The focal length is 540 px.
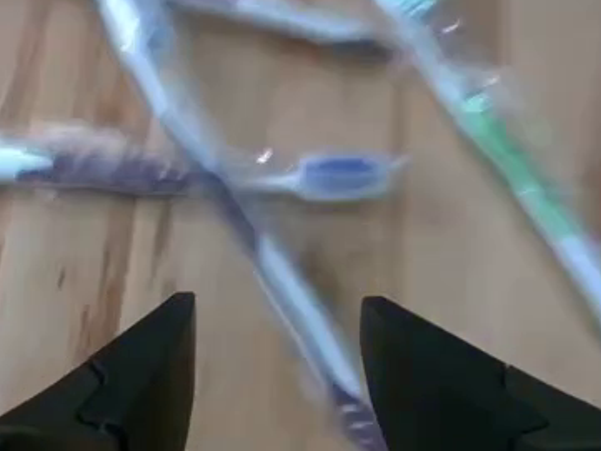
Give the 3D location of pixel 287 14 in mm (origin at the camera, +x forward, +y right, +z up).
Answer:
(219, -6, 85)

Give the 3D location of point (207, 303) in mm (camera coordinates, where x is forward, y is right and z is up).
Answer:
(187, -33, -28)

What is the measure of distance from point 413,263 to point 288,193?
0.171 feet

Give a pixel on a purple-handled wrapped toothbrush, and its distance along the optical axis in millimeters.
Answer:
(110,168), 191 millimeters

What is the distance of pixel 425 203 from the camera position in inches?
8.25

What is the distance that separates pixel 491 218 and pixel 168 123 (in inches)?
4.97

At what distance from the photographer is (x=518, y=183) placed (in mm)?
217

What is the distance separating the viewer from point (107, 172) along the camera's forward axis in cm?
19.1

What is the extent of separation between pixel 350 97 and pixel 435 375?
0.15m

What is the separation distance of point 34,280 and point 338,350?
0.11m

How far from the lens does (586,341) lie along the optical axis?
0.677ft

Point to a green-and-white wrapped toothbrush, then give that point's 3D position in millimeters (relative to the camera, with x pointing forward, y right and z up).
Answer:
[520, 165], at (219, 83, 23)

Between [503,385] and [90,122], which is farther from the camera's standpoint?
[90,122]

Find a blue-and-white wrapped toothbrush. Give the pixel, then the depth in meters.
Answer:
(252,248), 0.194 meters

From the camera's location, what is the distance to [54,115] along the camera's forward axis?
0.638ft

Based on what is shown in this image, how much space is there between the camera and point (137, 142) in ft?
0.65

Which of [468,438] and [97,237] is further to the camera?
[97,237]

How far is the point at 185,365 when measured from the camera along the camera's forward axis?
94 millimetres

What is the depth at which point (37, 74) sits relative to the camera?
197 millimetres

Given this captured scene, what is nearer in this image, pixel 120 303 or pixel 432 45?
pixel 120 303
